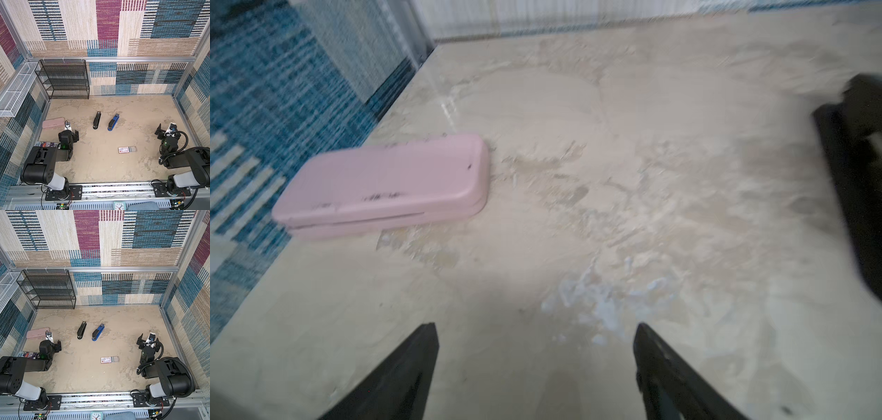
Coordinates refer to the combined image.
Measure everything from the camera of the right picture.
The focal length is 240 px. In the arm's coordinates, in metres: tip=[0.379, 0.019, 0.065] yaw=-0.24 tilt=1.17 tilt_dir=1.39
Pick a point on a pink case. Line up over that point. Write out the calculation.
Pink case: at (384, 185)
Where the gripper would land: (541, 358)
Error right in the picture ≈ -0.109 m
Error up in the picture ≈ 0.100 m
Picture right, in the arm's axes = (cos(yaw), sin(yaw)) = (cos(-0.24), sin(-0.24)) = (0.971, -0.238)
Picture up, in the arm's axes = (-sin(yaw), cos(yaw)) = (0.238, 0.971)
Move = error right × picture right + error up × picture up = -0.109 × (0.971, -0.238) + 0.100 × (0.238, 0.971) = (-0.082, 0.123) m
Goal = tip + move = (0.379, 0.019) + (-0.082, 0.123) = (0.297, 0.142) m
Length of the move = √((-0.082)² + 0.123²) = 0.148 m
Lined up to begin with (within 0.02 m)? 0.148 ≥ 0.02, so no
